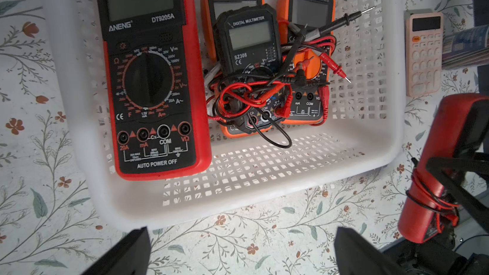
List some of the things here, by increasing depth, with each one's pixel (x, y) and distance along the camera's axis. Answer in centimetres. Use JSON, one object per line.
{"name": "black digital multimeter", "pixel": [247, 39], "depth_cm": 19.9}
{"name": "multimeter test probe", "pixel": [320, 40], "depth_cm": 25.7}
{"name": "pink calculator", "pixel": [424, 37], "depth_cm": 37.4}

